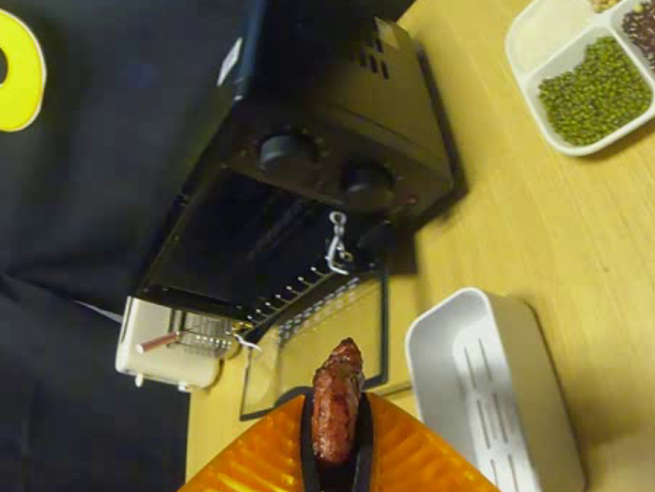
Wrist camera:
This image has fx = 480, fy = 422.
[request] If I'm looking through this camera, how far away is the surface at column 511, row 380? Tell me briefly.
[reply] Looks like 19.6 cm.
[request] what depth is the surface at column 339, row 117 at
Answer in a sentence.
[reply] I'd estimate 28.0 cm.
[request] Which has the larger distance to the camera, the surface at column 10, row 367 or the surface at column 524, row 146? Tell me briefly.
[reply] Probably the surface at column 10, row 367.
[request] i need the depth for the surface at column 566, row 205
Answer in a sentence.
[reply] The surface at column 566, row 205 sits about 24.4 cm away.
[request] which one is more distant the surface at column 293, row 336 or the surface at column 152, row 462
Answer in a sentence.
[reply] The surface at column 152, row 462 is more distant.
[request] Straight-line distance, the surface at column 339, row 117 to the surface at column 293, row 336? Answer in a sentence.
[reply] It comes to 29.7 cm.
